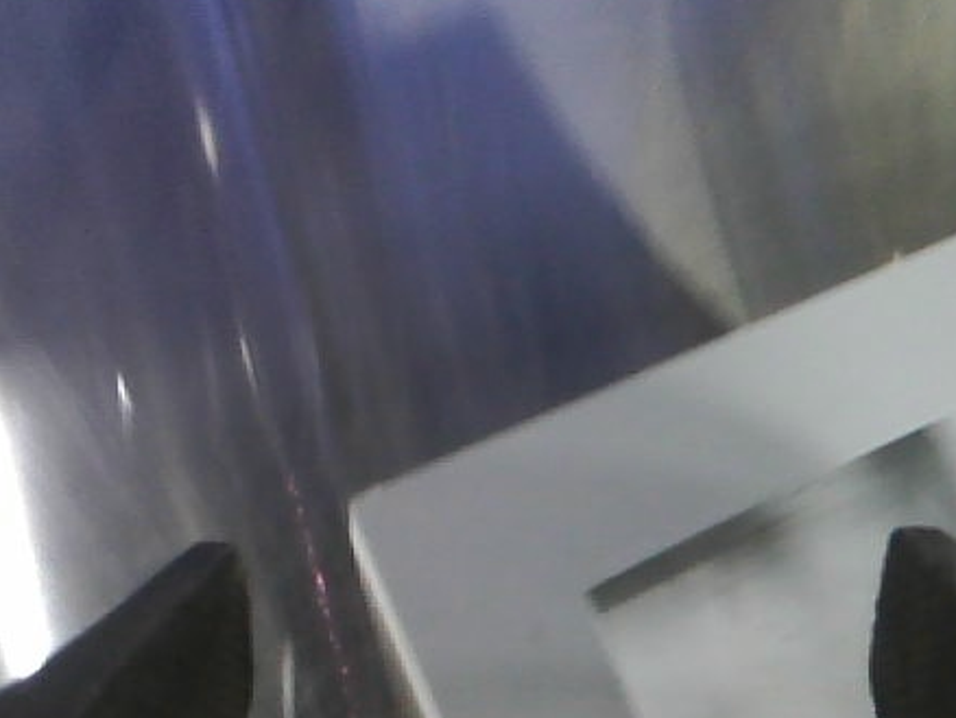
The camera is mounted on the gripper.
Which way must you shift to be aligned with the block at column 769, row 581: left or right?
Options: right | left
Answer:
right
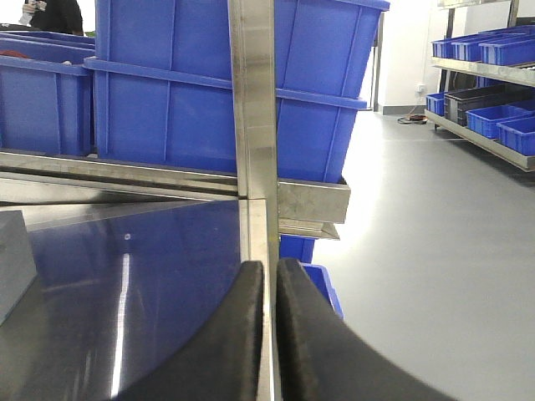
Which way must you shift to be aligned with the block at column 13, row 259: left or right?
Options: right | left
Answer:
left
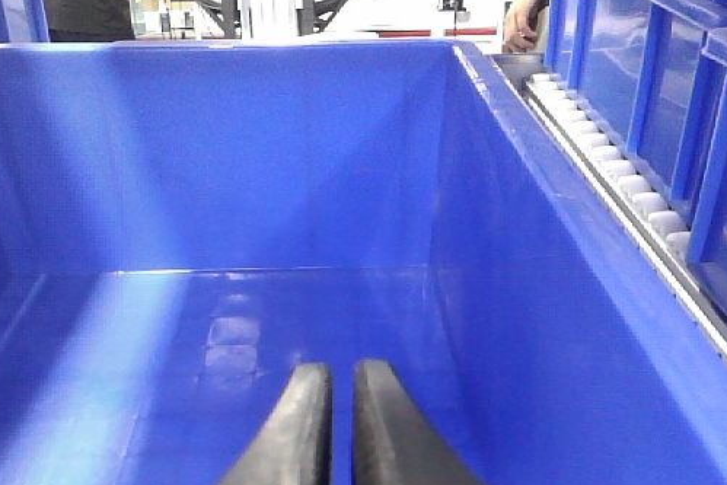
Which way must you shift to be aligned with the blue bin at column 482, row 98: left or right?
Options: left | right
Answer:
right
